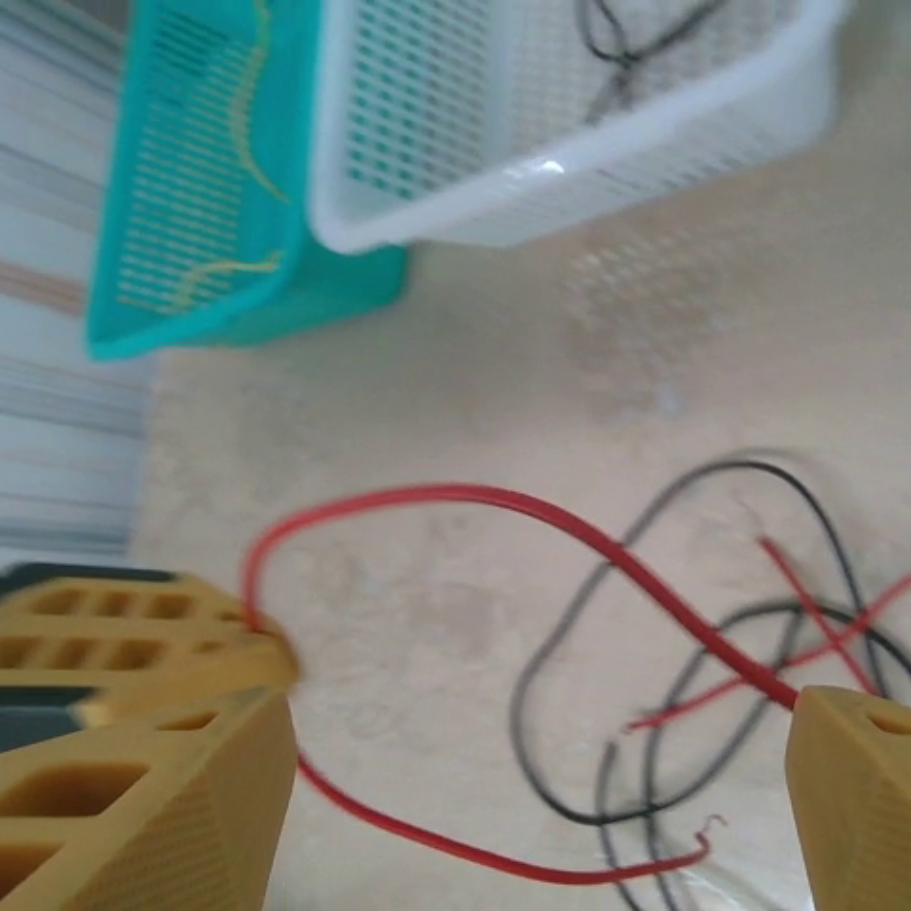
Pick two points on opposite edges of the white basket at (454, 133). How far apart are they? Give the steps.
Real size: about 24.7 cm
Edges: (316, 126), (828, 126)
Size in pixels = 828 - 316 = 512 px
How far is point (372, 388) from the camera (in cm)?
49.0
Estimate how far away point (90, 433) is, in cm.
71.0
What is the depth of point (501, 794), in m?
0.373
